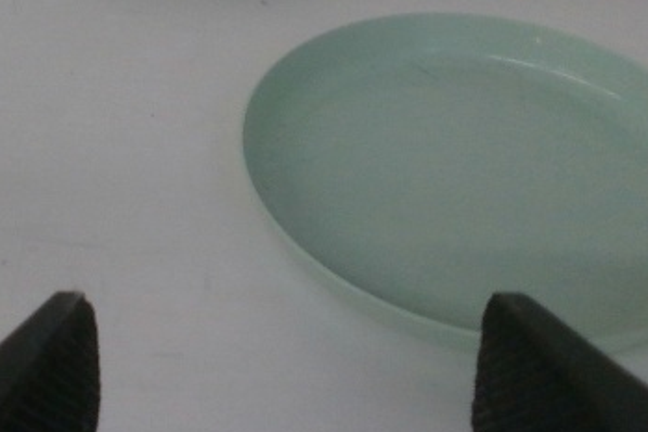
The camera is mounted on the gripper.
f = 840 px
> Depth reading at the mint green bowl at [481, 162]?
13 inches.
> Is the mint green bowl at [481, 162] positioned to the left or right of the gripper in this frame?
Right.
